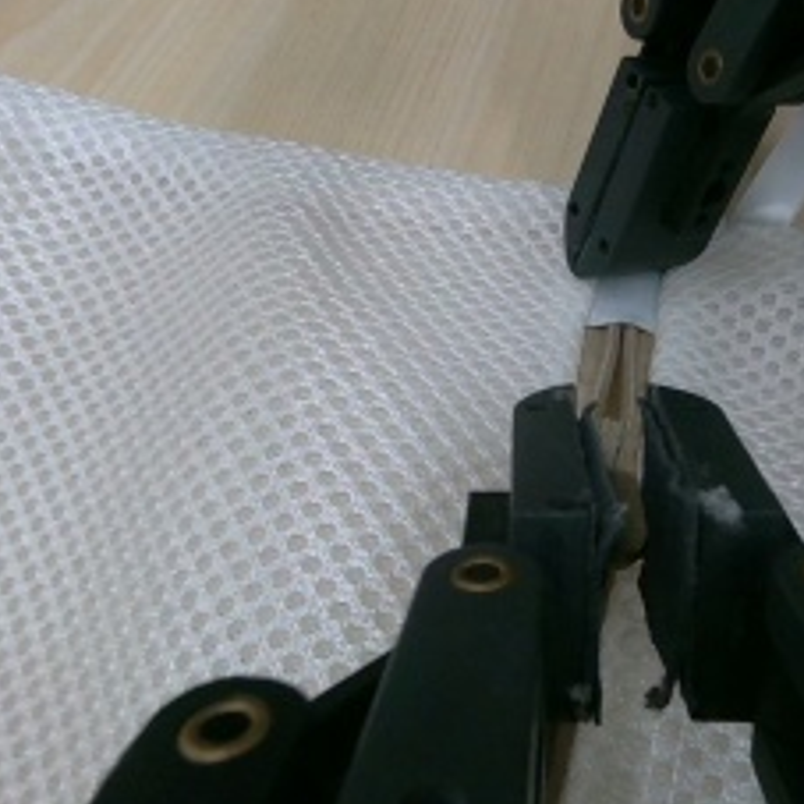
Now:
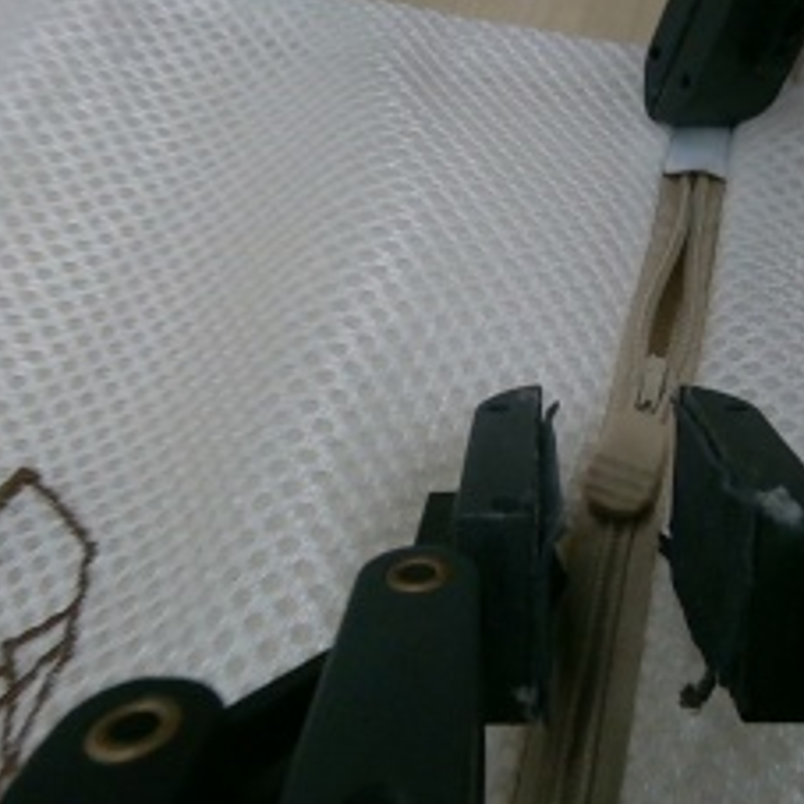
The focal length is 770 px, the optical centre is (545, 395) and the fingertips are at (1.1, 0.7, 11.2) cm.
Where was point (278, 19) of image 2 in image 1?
[181, 166]
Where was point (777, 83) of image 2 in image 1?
[704, 238]
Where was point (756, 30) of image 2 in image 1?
[677, 197]
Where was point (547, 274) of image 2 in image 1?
[459, 431]
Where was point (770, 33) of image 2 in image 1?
[688, 205]
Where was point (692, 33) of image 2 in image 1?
[609, 196]
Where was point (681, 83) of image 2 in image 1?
[600, 246]
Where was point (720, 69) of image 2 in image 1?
[641, 232]
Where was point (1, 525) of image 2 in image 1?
out of view
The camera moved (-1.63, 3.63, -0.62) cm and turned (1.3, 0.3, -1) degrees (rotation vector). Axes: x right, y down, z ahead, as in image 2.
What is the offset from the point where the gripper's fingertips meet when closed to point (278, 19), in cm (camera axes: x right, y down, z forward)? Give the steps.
Match in image 1: (181, 166)
Lens distortion: small
Without the rotation = (181, 166) rotated by (-1.3, -0.3, 1) degrees = (182, 178)
Shift in y = 178 − 19 = 159 px
Pixels from centre = 178 − 395 = -217 px
Depth = (focal length × move down − pixels from centre × move ahead) / shift = (770 × 3.63 − (-217) × (-0.62)) / 159 = (2795.1 − 134.54) / 159 = 2660.56 / 159 = 16.7 cm
Right of the camera = (x − centre x) × depth / focal length = (278 − 545) × 16.7 / 770 = -5.8 cm
Down from the camera = (y − centre y) × depth / focal length = (19 − 395) × 16.7 / 770 = -8.2 cm
From the fingertips = (right, down, depth) − fingertips = (-5.8, -8.2, 16.7) − (1.1, 0.7, 11.2) = (-6.9, -8.9, 5.5) cm
Would closing now pinch that exact spot? no
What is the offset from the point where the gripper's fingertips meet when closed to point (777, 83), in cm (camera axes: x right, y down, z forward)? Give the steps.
Match in image 1: (704, 238)
Lens distortion: small
Without the rotation = (704, 238) rotated by (-1.3, -0.3, 1) degrees = (702, 259)
Shift in y = 259 − 83 = 176 px
Pixels from centre = 259 − 395 = -136 px
Depth = (focal length × move down − pixels from centre × move ahead) / shift = (770 × 3.63 − (-136) × (-0.62)) / 176 = (2795.1 − 84.32) / 176 = 2710.78 / 176 = 15.4 cm
Right of the camera = (x − centre x) × depth / focal length = (777 − 545) × 15.4 / 770 = 4.6 cm
Down from the camera = (y − centre y) × depth / focal length = (83 − 395) × 15.4 / 770 = -6.2 cm
From the fingertips = (right, down, depth) − fingertips = (4.6, -6.2, 15.4) − (1.1, 0.7, 11.2) = (3.5, -6.9, 4.2) cm
Would closing now pinch that exact spot? no
